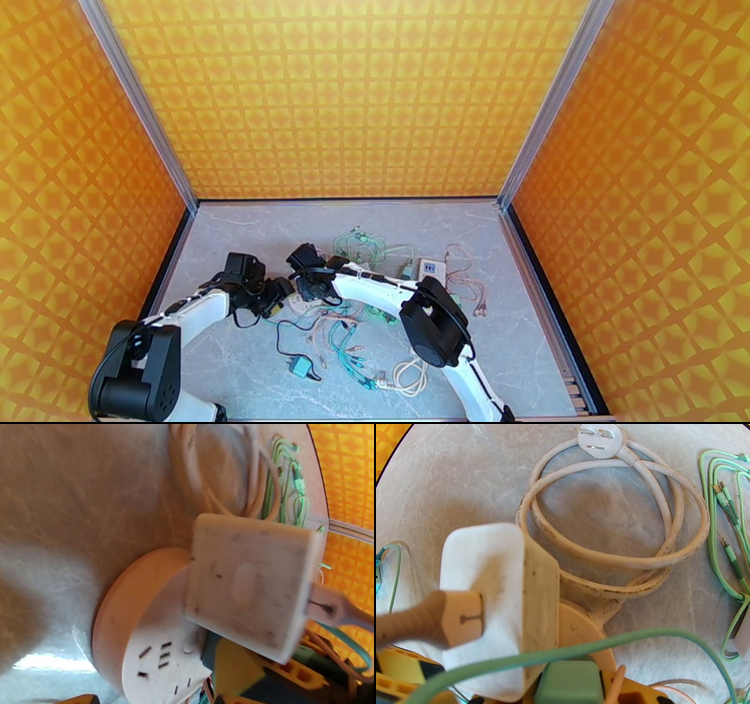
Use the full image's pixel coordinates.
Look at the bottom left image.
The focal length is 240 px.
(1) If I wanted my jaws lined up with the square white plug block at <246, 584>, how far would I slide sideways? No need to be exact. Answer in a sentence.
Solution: Seen from the wrist camera, the square white plug block at <246, 584> is offset from the fingertips by 4 cm right.
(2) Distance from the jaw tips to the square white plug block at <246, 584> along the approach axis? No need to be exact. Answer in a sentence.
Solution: Along the tool axis, the square white plug block at <246, 584> sits beyond the tool tip by 2 cm.
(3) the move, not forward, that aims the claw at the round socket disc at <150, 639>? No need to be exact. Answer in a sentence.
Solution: The planar move that aligns the end effector with the round socket disc at <150, 639> is 0 cm left and 1 cm up.
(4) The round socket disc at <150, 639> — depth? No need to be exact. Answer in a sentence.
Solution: Seen from the camera, the round socket disc at <150, 639> lies at a depth of 11 cm.
